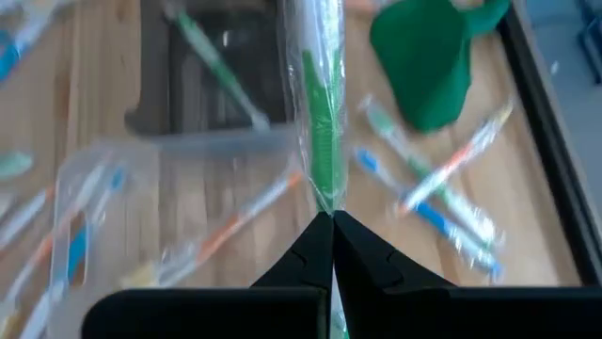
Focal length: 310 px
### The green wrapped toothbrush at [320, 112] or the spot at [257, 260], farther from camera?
The spot at [257, 260].

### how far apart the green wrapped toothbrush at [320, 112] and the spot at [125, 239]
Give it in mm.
257 millimetres.

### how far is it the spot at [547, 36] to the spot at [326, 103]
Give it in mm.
1929 millimetres.

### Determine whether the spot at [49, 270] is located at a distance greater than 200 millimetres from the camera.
Yes.

